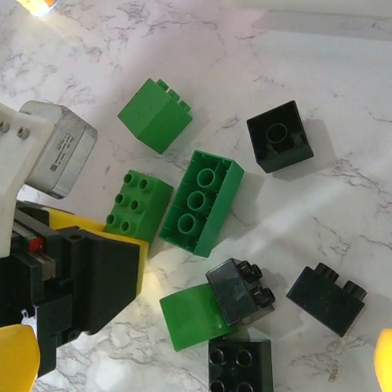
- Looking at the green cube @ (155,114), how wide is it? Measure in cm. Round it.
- I'd say 4 centimeters.
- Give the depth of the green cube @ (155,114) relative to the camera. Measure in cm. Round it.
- Its depth is about 24 centimeters.
